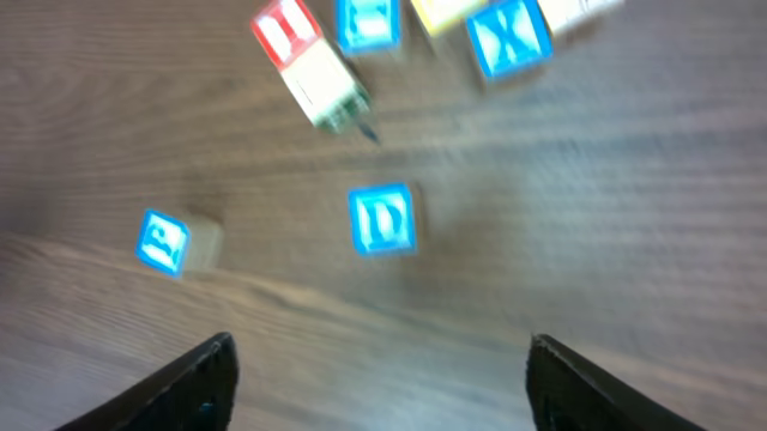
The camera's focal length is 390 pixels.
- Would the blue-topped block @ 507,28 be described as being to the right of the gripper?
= Yes.
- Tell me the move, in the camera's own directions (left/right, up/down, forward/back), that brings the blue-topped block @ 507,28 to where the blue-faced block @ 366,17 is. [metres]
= 0.061 left; 0.013 up; 0.017 forward
